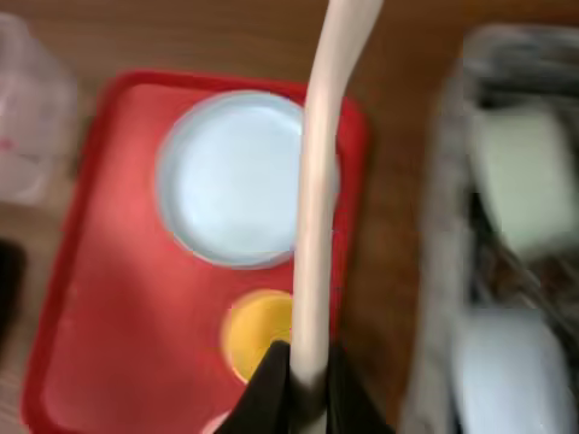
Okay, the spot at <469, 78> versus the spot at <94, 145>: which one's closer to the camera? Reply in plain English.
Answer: The closer one is the spot at <469, 78>.
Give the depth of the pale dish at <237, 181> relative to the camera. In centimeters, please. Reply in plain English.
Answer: The depth is 42.0 cm.
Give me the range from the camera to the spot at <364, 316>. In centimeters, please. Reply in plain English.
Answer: About 38.3 cm from the camera.
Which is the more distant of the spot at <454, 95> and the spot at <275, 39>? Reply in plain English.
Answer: The spot at <275, 39>, by depth.
